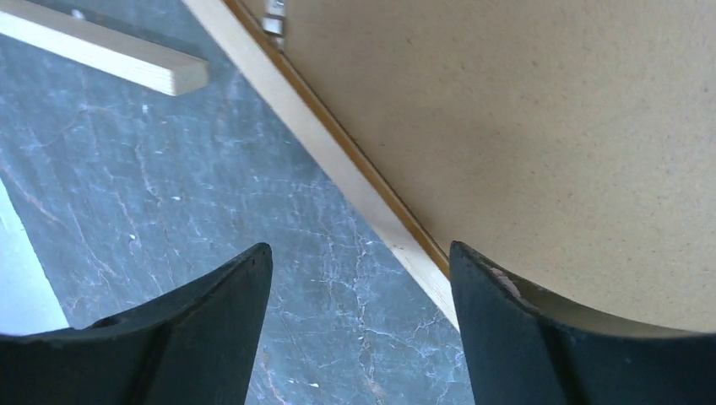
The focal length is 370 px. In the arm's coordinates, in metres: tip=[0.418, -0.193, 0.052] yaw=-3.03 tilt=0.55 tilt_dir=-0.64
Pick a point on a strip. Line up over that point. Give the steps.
Strip: at (143, 62)
Going straight down, the gripper lands at: (381, 218)
Error right in the picture ≈ -0.108 m
Error up in the picture ≈ 0.065 m
Picture right, in the arm's axes = (cos(yaw), sin(yaw)) = (cos(-3.03), sin(-3.03)) = (-0.994, -0.111)
Picture up, in the arm's axes = (-sin(yaw), cos(yaw)) = (0.111, -0.994)
Move = error right · picture right + error up · picture up = -0.108 · (-0.994, -0.111) + 0.065 · (0.111, -0.994) = (0.115, -0.053) m
Goal = tip + move = (0.418, -0.193) + (0.115, -0.053) = (0.533, -0.246) m
Distance to move = √(0.115² + (-0.053)²) = 0.127 m
Lined up already (within 0.02 m)? 0.127 ≥ 0.02, so no
